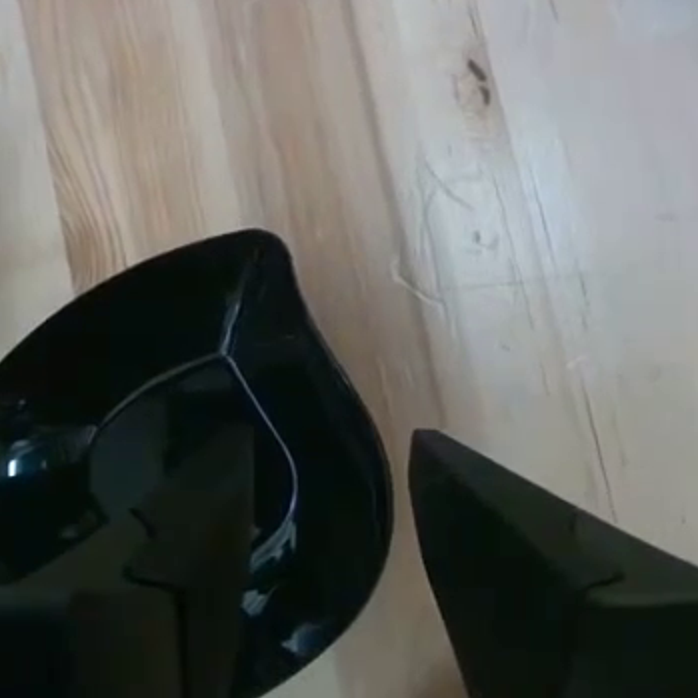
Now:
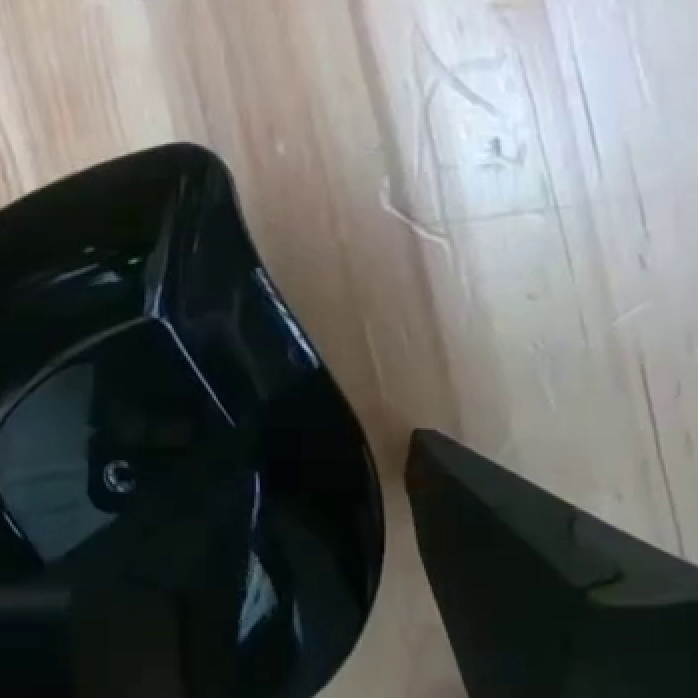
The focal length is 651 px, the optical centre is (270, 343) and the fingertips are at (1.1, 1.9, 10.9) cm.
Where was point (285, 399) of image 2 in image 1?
[319, 420]
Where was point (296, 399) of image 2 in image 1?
[329, 421]
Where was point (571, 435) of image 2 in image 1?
[534, 452]
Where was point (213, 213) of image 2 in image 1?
[273, 281]
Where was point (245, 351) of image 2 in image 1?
[291, 383]
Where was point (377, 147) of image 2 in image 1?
[389, 234]
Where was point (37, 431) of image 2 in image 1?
[126, 439]
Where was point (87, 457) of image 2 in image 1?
[162, 461]
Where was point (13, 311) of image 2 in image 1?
[116, 349]
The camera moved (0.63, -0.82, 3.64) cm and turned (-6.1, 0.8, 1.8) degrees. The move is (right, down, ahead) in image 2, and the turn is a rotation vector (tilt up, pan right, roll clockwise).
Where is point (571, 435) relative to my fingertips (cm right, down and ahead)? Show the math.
Same point in image 1: (534, 452)
Lens distortion: small
Without the rotation = (534, 452) rotated by (6.1, -0.8, -1.8) degrees = (523, 373)
Disparity in y = 373 - 435 = -62 px
Pixels from centre = 373 - 343 = 30 px
Depth = (focal length * move down - pixels from centre * move ahead) / disparity = (651 * (-0.82) - 30 * 3.64) / (-62) = (-533.82 - 109.2) / (-62) = -643.02 / (-62) = 10.4 cm
Right of the camera = (x - centre x) * depth / focal length = (571 - 270) * 10.4 / 651 = 4.8 cm
Down from the camera = (y - centre y) * depth / focal length = (435 - 343) * 10.4 / 651 = 1.5 cm
Offset = (right, down, depth) - fingertips = (4.8, 1.5, 10.4) - (1.1, 1.9, 10.9) = (3.7, -0.4, -0.5) cm
Between the fingers? maybe
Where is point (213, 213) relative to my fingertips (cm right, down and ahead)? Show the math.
Same point in image 1: (273, 281)
Lens distortion: small
Without the rotation = (273, 281) rotated by (6.1, -0.8, -1.8) degrees = (261, 210)
Disparity in x = 261 - 213 = 48 px
Pixels from centre = 261 - 270 = -9 px
Depth = (focal length * move right - pixels from centre * move ahead) / disparity = (651 * 0.63 - (-9) * 3.64) / 48 = (410.13 - (-32.76)) / 48 = 442.89 / 48 = 9.2 cm
Right of the camera = (x - centre x) * depth / focal length = (213 - 270) * 9.2 / 651 = -0.8 cm
Down from the camera = (y - centre y) * depth / focal length = (213 - 343) * 9.2 / 651 = -1.8 cm
Offset = (right, down, depth) - fingertips = (-0.8, -1.8, 9.2) - (1.1, 1.9, 10.9) = (-1.9, -3.7, -1.7) cm
Between the fingers? no
